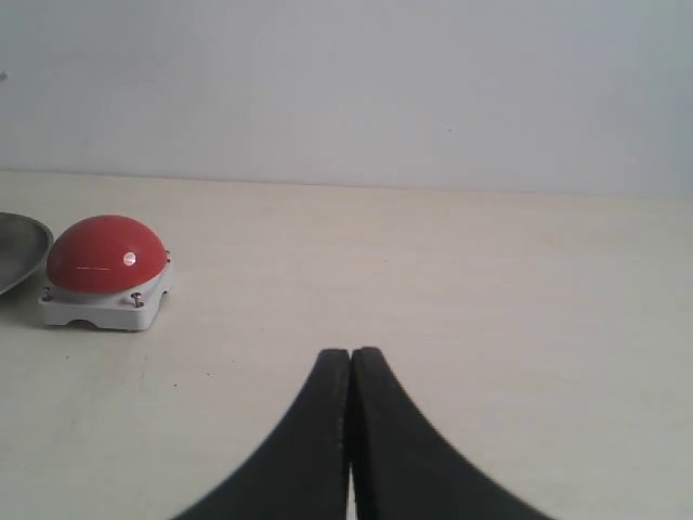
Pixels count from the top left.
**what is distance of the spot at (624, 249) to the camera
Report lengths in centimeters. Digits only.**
56.6

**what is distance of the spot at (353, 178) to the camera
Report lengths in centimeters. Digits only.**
69.0

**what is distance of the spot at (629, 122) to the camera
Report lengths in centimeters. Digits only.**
63.2

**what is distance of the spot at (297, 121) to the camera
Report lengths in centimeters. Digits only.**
65.5

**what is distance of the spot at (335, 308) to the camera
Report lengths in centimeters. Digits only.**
46.3

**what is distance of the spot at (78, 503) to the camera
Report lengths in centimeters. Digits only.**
30.0

